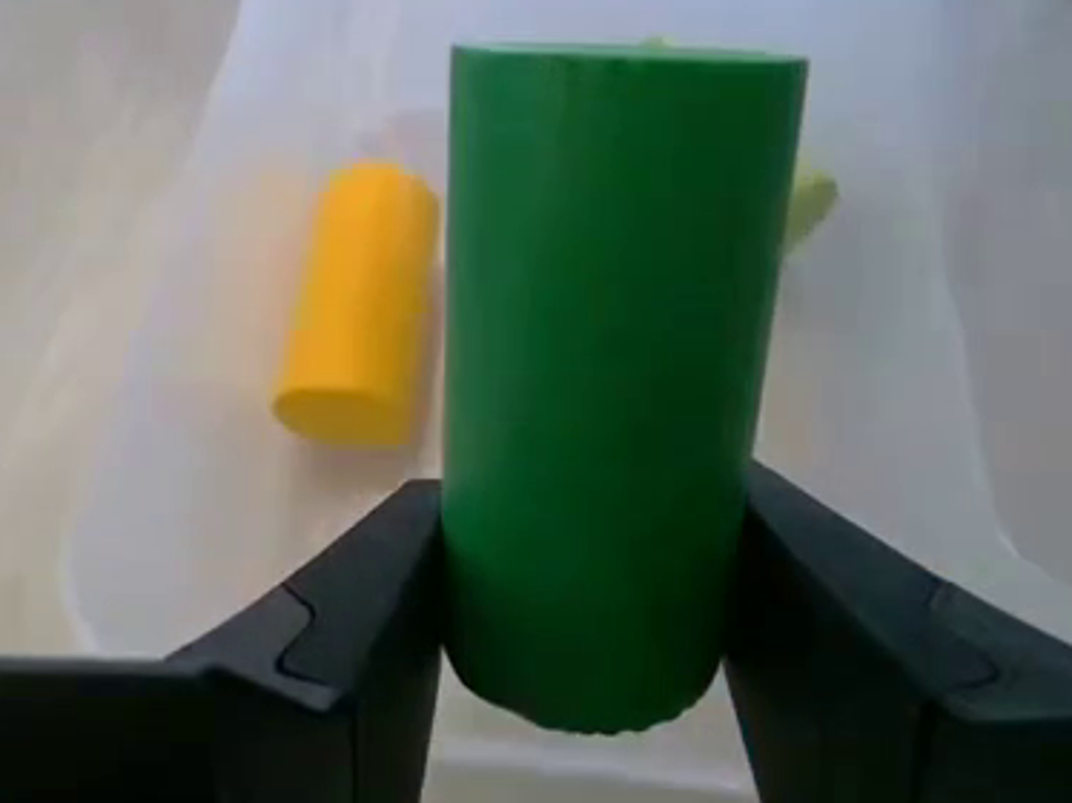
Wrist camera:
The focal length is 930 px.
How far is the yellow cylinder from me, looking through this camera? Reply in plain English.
In this image, the depth of the yellow cylinder is roughly 19.3 centimeters.
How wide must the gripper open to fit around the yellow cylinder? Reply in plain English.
To grasp the yellow cylinder, the gripper must open about 2.8 centimeters.
